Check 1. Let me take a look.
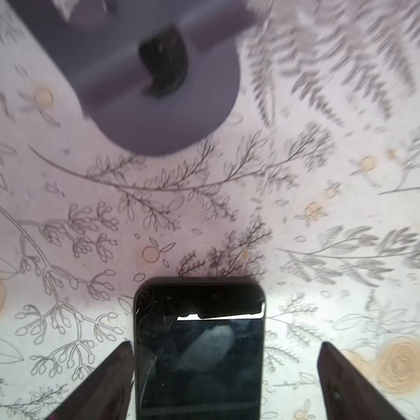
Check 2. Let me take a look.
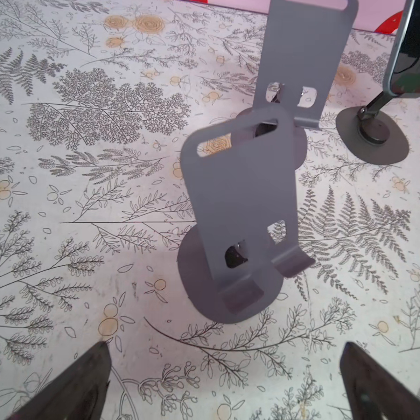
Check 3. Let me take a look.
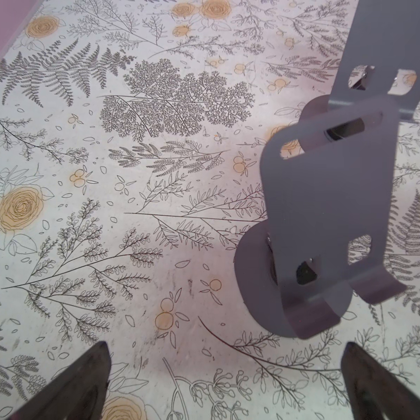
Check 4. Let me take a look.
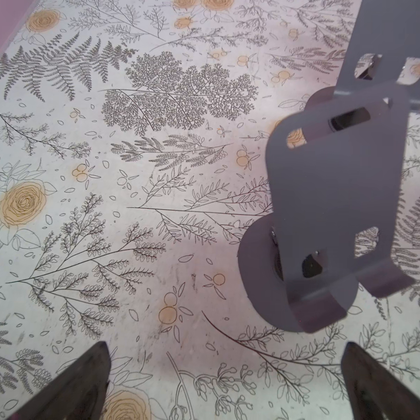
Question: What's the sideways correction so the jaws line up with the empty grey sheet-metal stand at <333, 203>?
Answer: 44mm to the right

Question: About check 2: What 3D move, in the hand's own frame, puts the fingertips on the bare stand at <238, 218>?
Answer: 7mm to the right, 35mm up, 45mm forward

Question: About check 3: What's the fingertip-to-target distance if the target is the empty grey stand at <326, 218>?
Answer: Approx. 67mm

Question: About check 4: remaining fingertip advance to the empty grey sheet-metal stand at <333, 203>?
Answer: Approx. 27mm

